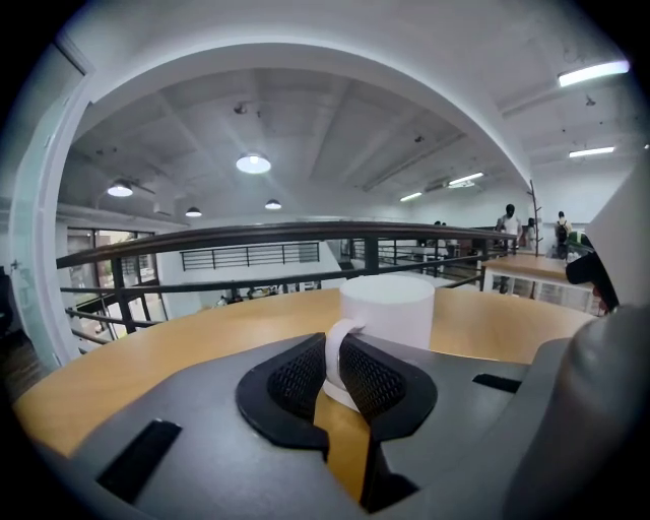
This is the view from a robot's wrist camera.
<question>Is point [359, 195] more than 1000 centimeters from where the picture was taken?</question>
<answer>no</answer>
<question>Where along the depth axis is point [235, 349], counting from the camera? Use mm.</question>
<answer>It's about 188 millimeters away.</answer>
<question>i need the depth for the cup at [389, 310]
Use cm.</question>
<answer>About 9.2 centimeters from the camera.</answer>
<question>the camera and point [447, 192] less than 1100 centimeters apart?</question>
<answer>yes</answer>
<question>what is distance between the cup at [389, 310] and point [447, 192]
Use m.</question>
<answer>Best guess: 7.219 meters.</answer>
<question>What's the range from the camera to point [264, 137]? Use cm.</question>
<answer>Somewhere near 276.6 centimeters.</answer>
